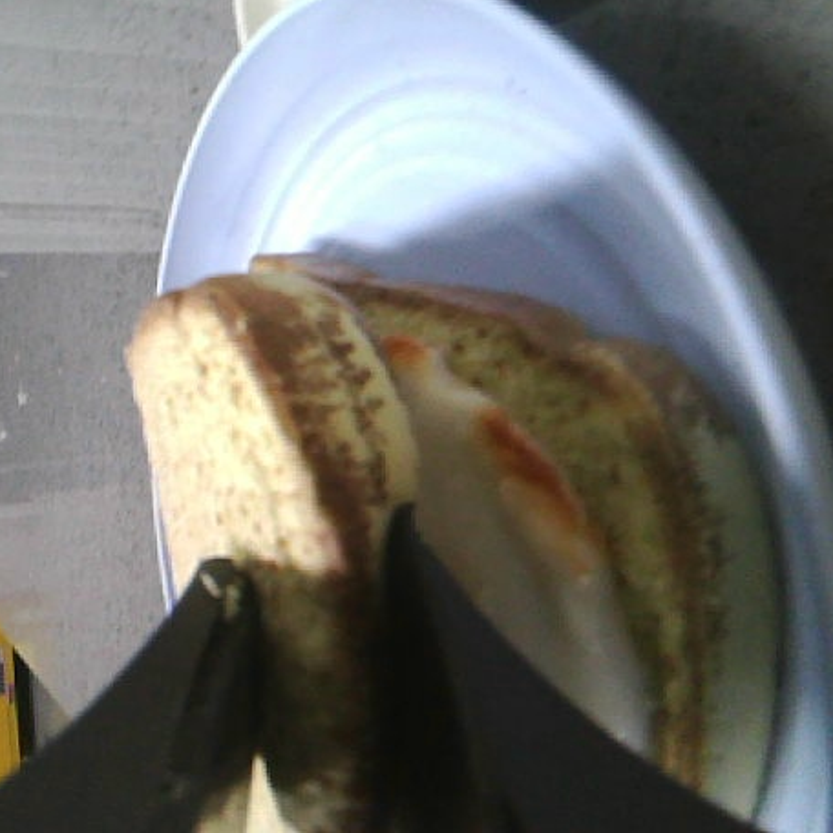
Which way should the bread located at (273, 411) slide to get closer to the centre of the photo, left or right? right
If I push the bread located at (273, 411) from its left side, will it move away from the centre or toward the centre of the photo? toward the centre
